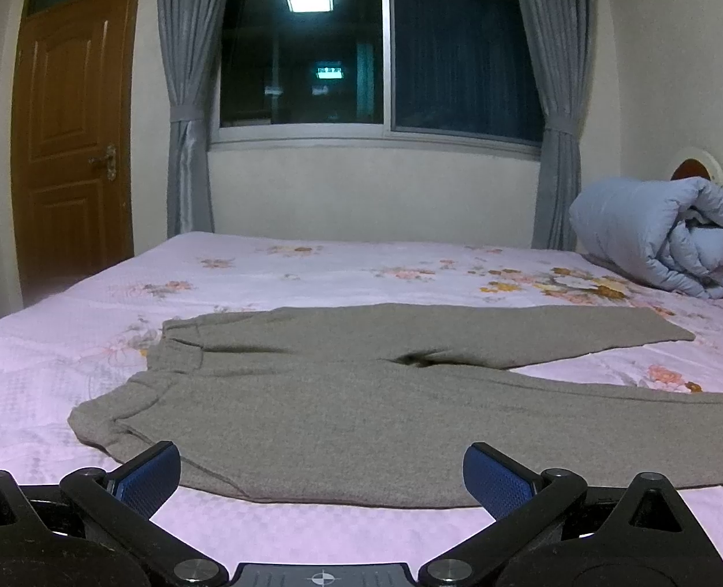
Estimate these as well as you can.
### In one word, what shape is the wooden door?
Rectangular

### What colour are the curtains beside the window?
The curtains are grey.

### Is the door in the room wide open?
No, the door is closed.

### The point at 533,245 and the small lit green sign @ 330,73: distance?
1.26 m

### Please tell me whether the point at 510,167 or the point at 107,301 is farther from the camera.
The point at 510,167

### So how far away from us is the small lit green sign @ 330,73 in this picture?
1.85 m

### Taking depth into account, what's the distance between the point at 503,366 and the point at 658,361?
0.27 m

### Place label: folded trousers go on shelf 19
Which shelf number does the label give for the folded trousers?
Shelf 19

